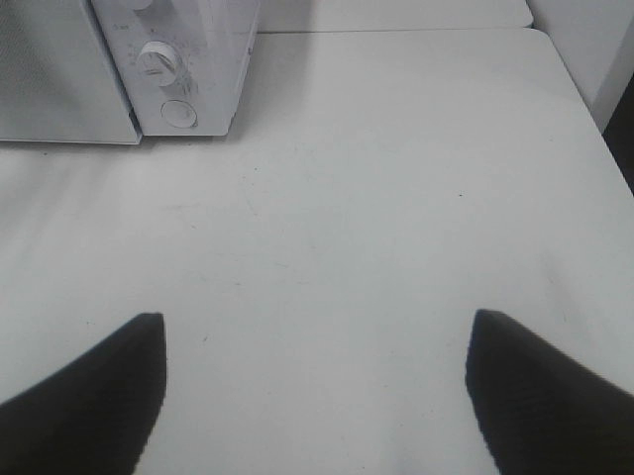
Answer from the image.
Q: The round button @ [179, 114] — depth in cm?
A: 51.0
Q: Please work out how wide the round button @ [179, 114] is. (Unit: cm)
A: 3.5
